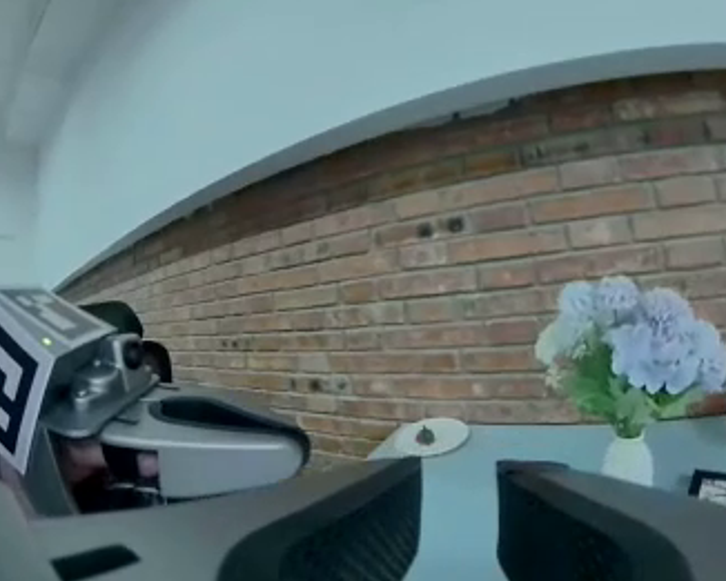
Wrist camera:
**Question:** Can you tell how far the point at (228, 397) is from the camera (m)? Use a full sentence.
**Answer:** The camera's distance to the point at (228, 397) comes out to 0.232 metres.

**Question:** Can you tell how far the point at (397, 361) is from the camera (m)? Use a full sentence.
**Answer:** The camera's distance to the point at (397, 361) comes out to 0.778 metres.

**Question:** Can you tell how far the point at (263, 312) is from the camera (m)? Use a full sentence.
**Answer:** The camera's distance to the point at (263, 312) comes out to 1.038 metres.

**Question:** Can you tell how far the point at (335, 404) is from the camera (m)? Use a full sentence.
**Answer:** The camera's distance to the point at (335, 404) comes out to 0.905 metres.

